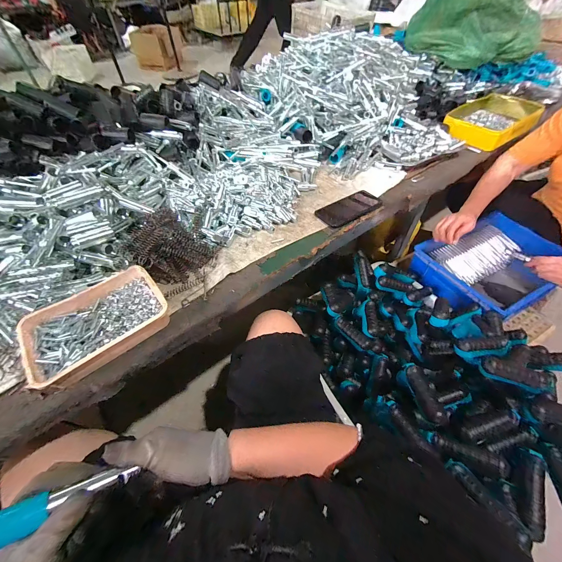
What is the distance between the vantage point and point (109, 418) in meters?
0.86

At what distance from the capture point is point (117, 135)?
598mm

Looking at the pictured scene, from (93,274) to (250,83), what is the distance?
0.74 metres

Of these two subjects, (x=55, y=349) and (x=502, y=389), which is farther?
(x=502, y=389)

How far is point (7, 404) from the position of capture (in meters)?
0.38

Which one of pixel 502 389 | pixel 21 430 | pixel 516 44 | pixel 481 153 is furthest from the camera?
pixel 516 44

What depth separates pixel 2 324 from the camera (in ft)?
1.47

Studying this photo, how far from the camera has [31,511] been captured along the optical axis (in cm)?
25.1

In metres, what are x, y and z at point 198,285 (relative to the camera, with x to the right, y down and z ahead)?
(-0.162, 0.008, 0.509)

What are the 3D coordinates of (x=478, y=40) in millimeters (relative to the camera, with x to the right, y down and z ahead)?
(798, -974, 1046)

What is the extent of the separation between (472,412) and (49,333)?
0.81 m

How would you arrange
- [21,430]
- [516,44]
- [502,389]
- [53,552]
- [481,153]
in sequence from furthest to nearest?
1. [516,44]
2. [481,153]
3. [502,389]
4. [21,430]
5. [53,552]

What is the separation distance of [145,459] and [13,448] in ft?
0.79

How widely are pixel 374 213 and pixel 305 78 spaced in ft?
1.65

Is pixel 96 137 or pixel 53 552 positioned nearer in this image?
pixel 53 552

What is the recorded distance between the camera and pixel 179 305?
1.567 feet

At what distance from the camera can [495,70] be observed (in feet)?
3.73

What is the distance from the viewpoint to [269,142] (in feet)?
2.49

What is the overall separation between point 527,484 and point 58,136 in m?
1.13

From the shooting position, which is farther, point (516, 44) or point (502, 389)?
point (516, 44)

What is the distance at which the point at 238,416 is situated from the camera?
1.753ft

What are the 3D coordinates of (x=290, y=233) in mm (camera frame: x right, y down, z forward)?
(22, -110, 595)

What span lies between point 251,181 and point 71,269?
1.388 feet
